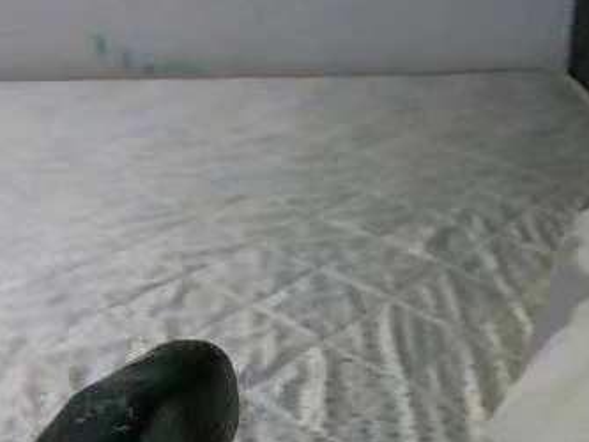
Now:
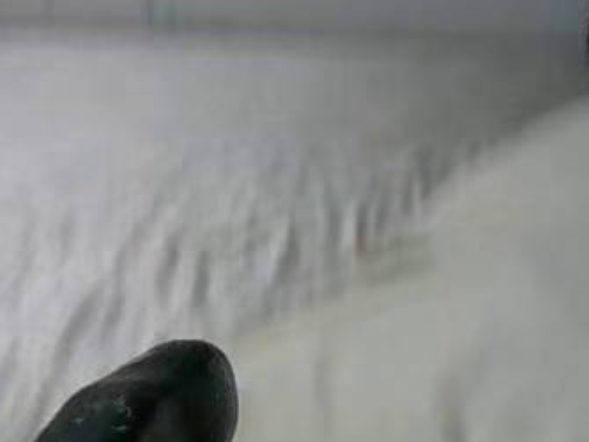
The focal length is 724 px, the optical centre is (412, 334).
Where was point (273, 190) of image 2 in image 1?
[289, 300]
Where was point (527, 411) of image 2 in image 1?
out of view
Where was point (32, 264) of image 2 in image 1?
hidden
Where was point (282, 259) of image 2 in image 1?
[322, 402]
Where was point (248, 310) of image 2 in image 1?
out of view
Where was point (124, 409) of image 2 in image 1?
on the gripper
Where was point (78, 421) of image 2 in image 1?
on the gripper
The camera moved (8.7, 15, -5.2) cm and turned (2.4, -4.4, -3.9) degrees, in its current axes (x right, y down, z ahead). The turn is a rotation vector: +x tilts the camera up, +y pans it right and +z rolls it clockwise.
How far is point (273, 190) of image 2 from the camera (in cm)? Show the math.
In image 1: (289, 300)
Lens distortion: small
Corrected for the turn = (289, 300) rotated by (-2.4, 4.4, 3.9) degrees = (347, 324)
Disparity in y = 324 - 190 = 134 px
Pixels from centre = 324 - 334 = -10 px
Depth = (focal length * move down - pixels from centre * move ahead) / disparity = (724 * 15 - (-10) * (-5.2)) / 134 = (10860 - 52) / 134 = 10808 / 134 = 80.7 cm
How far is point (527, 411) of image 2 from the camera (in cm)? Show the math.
In image 1: out of view, so can't triangulate
Depth ~ 28.7 cm
